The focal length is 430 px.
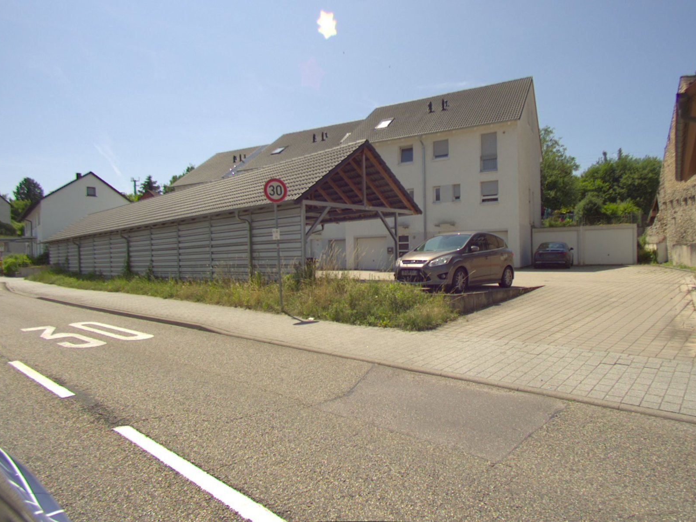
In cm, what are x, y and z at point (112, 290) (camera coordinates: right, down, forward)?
(-1046, 128, 1969)

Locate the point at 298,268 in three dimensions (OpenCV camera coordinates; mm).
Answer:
(-1375, 198, 12244)

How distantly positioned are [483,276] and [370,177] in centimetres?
675

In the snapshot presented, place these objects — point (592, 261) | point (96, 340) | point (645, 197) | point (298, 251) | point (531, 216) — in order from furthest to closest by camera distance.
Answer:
point (645, 197), point (531, 216), point (592, 261), point (298, 251), point (96, 340)

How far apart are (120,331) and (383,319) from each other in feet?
18.9

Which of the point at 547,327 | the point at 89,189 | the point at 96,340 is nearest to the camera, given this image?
the point at 547,327

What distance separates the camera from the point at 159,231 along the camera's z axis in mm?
19812

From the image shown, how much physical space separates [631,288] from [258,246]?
11.5 metres

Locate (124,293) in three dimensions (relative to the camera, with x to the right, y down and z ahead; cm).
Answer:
(-923, 132, 1831)

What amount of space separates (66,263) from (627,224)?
3624 cm

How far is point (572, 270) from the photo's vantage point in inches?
836

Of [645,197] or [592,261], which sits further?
[645,197]

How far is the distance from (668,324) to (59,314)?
1541cm

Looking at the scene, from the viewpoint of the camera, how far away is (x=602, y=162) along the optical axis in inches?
3058

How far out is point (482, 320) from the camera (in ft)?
28.6

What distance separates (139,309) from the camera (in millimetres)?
12811

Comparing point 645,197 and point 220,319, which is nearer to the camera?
point 220,319

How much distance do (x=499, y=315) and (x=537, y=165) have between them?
2706 cm

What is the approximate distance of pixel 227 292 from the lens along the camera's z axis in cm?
1332

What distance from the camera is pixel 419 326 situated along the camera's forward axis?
27.2ft

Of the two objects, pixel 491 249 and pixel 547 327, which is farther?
pixel 491 249

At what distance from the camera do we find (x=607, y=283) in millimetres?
13827

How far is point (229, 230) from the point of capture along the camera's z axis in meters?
15.7
